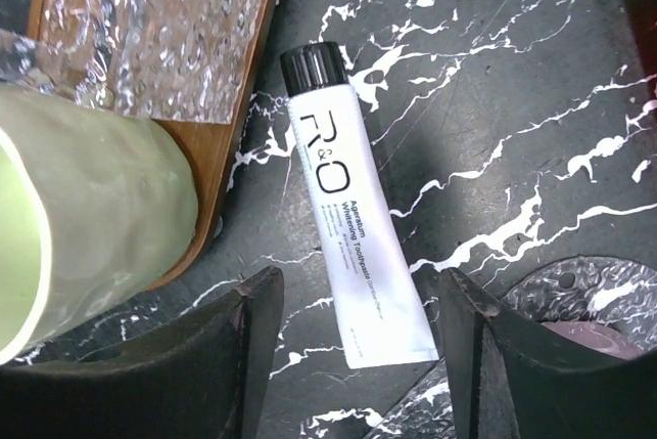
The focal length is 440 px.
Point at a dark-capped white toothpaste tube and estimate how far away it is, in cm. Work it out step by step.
Pixel: (358, 210)
Endpoints: (318, 43), (393, 363)
Size in the image = sqrt((393 - 318)**2 + (363 - 43)**2) = 329 px
Real size ~ 15.8 cm
Distance = focal length * real size / size in the image = 440 * 15.8 / 329 = 21.1 cm
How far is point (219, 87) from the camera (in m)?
0.167
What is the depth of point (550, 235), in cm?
21.9
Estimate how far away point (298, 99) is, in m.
0.187
